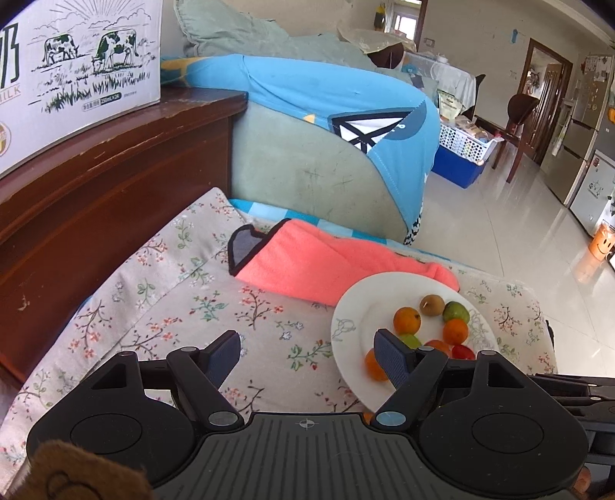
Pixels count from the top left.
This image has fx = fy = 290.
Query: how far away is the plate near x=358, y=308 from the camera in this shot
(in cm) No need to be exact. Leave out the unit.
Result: 30
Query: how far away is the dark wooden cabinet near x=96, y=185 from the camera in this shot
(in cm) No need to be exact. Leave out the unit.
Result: 21
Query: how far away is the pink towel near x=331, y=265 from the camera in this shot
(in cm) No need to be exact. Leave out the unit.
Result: 33
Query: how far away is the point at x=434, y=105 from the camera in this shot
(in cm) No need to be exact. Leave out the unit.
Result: 33
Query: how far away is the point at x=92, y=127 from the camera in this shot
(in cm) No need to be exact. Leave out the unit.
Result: 21
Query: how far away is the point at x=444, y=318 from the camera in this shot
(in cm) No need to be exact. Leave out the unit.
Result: 30
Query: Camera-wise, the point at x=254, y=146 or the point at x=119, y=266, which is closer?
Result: point at x=119, y=266
